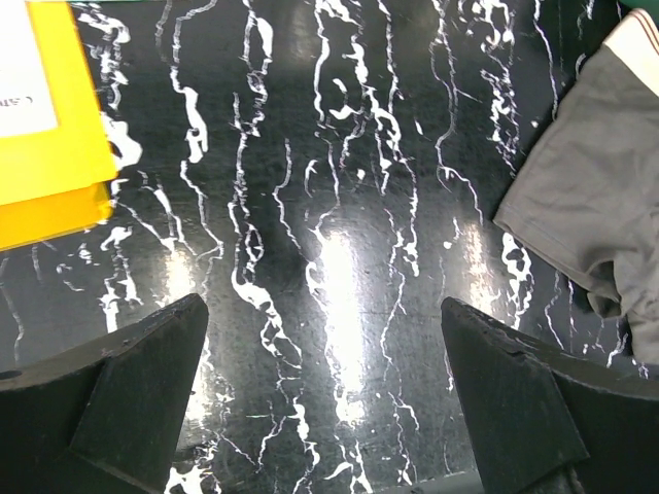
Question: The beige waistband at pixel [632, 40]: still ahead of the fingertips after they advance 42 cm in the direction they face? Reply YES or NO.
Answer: NO

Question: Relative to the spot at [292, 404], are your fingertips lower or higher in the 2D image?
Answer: higher

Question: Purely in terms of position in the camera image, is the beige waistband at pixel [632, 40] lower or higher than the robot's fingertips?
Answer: higher

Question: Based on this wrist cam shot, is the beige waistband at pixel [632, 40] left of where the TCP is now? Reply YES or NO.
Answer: NO

